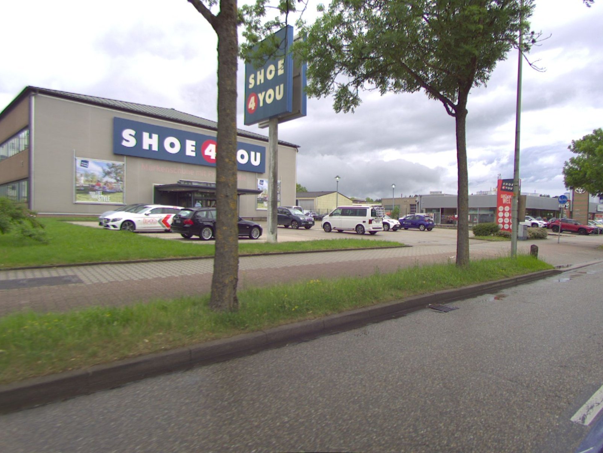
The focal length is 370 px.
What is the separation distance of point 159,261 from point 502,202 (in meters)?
26.2

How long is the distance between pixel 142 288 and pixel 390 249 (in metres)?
10.7

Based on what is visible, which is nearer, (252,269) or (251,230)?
(252,269)

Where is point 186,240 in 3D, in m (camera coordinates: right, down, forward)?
(-4.68, 0.55, 15.61)

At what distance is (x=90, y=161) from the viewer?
34366 millimetres

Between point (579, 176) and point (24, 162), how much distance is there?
140 ft

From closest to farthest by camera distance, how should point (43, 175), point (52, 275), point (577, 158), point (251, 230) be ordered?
point (52, 275) < point (251, 230) < point (577, 158) < point (43, 175)

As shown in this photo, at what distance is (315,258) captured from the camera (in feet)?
39.3

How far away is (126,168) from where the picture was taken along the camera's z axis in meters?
36.6

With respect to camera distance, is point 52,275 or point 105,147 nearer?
point 52,275

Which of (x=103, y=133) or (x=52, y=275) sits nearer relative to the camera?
(x=52, y=275)

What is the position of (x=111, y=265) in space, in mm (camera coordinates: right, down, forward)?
(-4637, 923, 9416)

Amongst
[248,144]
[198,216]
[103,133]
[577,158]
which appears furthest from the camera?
[248,144]

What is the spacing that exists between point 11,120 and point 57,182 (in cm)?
1048

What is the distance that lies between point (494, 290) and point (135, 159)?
35971 mm

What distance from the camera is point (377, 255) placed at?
13482 mm

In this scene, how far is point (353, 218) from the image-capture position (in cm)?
2659

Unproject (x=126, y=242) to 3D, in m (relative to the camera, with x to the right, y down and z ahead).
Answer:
(-5.89, 0.53, 12.98)

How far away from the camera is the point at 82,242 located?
1289cm

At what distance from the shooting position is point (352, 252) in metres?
14.0

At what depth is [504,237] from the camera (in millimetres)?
25005

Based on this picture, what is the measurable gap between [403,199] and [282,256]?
70213 mm

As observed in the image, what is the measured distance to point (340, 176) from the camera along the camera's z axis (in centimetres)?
3349
